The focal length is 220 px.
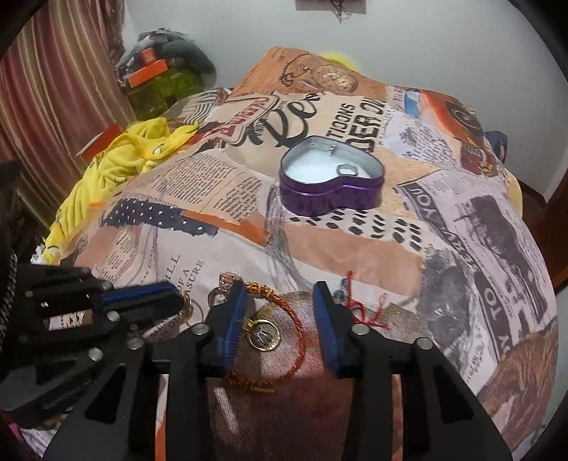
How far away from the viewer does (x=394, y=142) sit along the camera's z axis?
25.0 centimetres

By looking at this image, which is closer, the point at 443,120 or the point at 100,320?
the point at 100,320

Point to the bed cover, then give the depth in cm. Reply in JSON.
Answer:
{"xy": [219, 198], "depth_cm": 17.7}

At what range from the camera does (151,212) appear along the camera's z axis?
0.581 feet

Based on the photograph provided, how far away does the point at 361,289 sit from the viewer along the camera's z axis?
0.459 ft

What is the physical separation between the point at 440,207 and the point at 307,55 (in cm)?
60.4

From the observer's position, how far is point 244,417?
0.300 ft

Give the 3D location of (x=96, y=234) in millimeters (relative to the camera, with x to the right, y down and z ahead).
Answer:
(-235, 0, 213)

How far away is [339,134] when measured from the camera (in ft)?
0.91

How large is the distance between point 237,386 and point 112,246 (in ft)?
0.62

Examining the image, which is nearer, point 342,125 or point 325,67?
point 342,125

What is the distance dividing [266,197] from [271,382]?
15.4 cm

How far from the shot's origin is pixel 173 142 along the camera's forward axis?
0.46 m

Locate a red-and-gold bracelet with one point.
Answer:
(295,319)

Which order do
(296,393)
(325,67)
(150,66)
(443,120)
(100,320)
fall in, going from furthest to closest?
(150,66)
(325,67)
(443,120)
(296,393)
(100,320)

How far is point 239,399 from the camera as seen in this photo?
99mm

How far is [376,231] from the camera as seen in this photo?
0.561ft

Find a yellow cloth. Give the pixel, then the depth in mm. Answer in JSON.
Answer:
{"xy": [116, 160], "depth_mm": 434}

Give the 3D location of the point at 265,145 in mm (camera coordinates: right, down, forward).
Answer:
(-15, -116, 269)

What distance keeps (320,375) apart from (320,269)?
0.07 metres

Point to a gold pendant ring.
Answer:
(264, 333)
